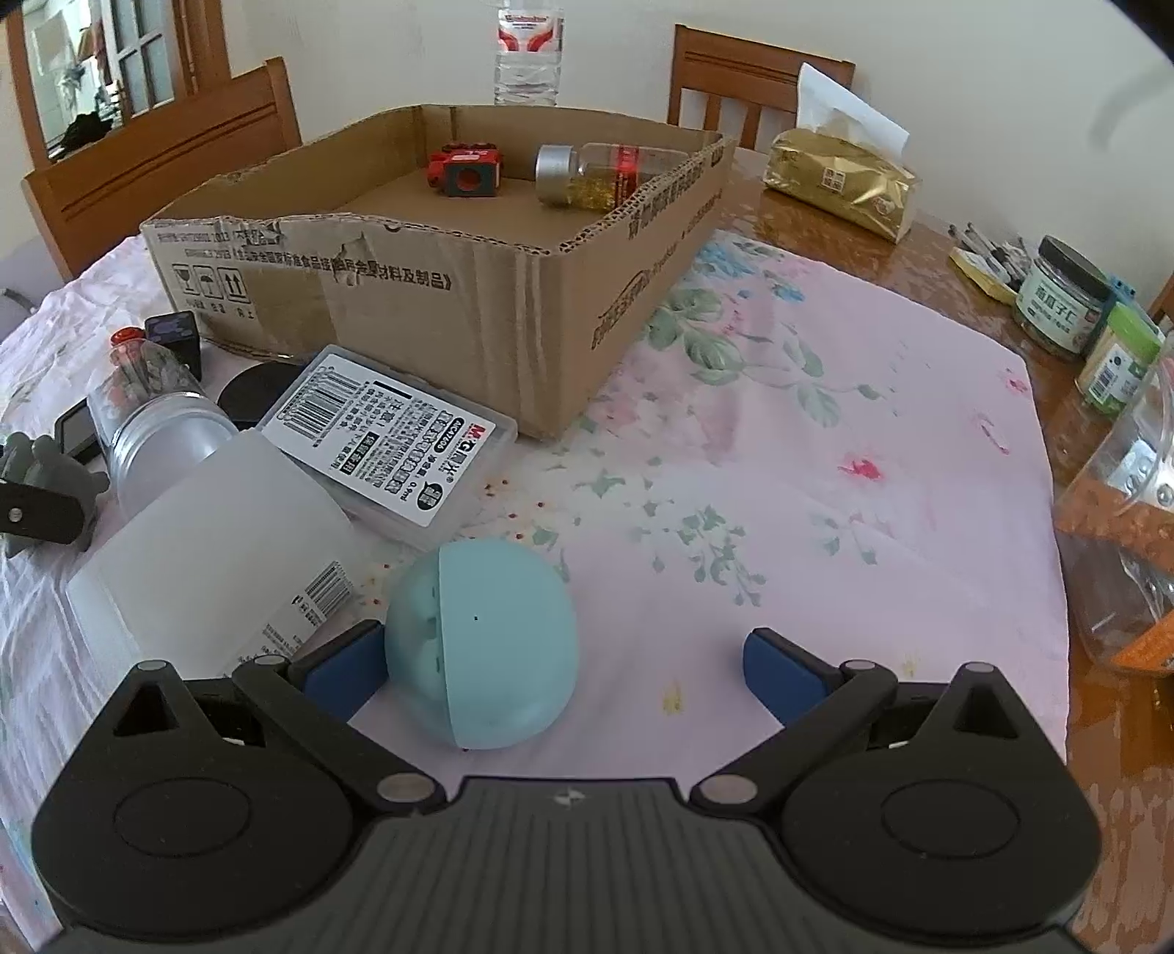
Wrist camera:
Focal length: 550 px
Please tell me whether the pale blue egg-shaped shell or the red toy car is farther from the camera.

For the pale blue egg-shaped shell versus the red toy car, the deeper object is the red toy car.

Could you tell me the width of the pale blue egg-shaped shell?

From the image, the width of the pale blue egg-shaped shell is estimated at 4.5 cm.

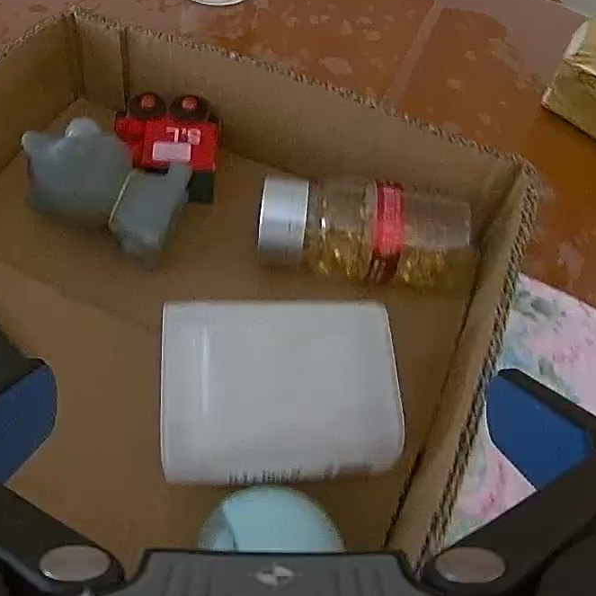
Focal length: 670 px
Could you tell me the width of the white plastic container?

From the image, the width of the white plastic container is estimated at 8.2 cm.

